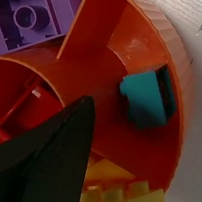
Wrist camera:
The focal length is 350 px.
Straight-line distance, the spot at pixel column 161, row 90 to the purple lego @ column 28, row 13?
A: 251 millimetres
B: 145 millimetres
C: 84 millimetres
C
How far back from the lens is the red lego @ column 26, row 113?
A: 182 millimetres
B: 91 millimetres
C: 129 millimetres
A
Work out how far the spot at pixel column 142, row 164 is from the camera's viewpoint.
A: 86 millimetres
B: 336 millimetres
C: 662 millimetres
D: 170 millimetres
D
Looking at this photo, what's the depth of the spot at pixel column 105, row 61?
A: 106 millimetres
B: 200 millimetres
B
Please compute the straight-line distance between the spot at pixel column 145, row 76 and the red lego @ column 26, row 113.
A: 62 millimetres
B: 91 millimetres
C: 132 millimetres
A
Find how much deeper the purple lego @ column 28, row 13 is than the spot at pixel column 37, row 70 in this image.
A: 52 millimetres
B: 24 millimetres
A
